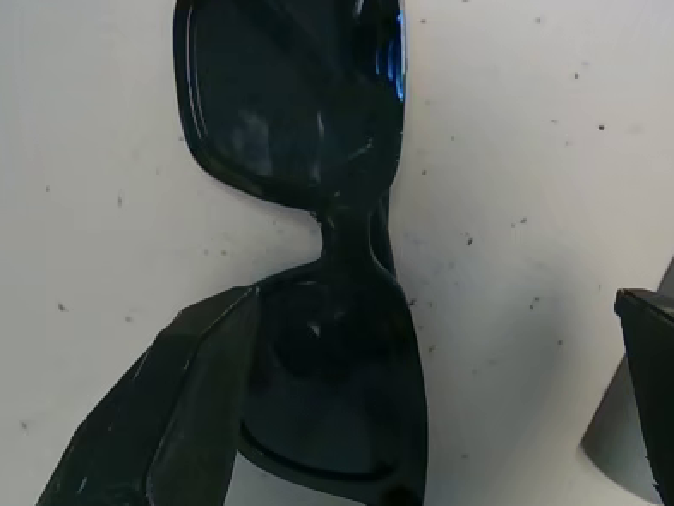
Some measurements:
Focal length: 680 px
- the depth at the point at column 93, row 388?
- 6.8 inches
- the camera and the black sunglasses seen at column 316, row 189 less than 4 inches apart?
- no
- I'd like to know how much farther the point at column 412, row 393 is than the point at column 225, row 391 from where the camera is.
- 2.4 inches
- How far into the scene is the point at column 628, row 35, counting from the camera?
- 6.7 inches
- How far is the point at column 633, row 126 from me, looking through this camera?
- 6.9 inches
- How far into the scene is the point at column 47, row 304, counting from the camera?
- 6.5 inches
